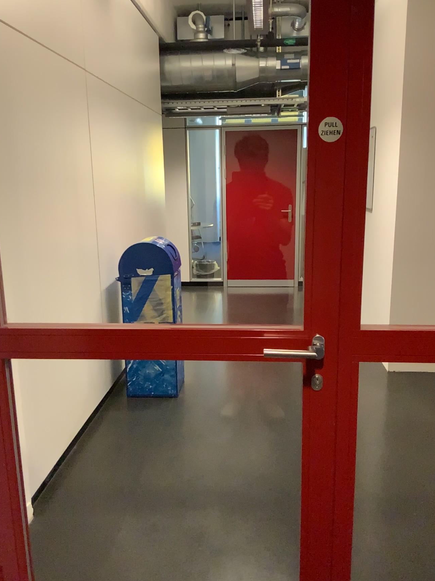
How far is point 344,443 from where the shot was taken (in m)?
1.52

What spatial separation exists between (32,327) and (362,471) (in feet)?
6.44

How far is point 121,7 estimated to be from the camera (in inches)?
164

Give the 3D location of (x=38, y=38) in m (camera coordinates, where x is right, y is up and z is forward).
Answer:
(-0.86, 1.21, 2.59)

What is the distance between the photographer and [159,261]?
11.9 ft

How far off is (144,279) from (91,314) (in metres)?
0.45

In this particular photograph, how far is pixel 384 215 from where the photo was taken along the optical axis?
4377mm

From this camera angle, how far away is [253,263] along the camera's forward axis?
3177 millimetres

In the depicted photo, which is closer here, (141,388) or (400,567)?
(400,567)

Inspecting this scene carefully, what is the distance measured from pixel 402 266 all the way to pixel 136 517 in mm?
2729

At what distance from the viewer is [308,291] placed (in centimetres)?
147

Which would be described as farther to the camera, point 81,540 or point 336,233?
point 81,540

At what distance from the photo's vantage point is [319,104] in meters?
1.35

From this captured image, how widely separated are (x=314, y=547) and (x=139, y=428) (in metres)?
1.87

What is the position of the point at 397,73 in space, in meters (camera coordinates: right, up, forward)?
(1.35, 1.63, 4.06)

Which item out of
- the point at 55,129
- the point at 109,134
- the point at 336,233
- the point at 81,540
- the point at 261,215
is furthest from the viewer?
the point at 109,134

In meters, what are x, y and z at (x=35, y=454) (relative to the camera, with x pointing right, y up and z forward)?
(-0.85, -0.76, 2.51)

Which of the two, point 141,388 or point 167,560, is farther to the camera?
point 141,388

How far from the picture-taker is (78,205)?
3.14 meters

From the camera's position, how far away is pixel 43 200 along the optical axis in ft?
8.64

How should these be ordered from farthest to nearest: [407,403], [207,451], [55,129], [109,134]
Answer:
[109,134], [407,403], [207,451], [55,129]

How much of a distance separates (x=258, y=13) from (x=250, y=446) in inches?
114

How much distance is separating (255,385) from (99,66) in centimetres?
244
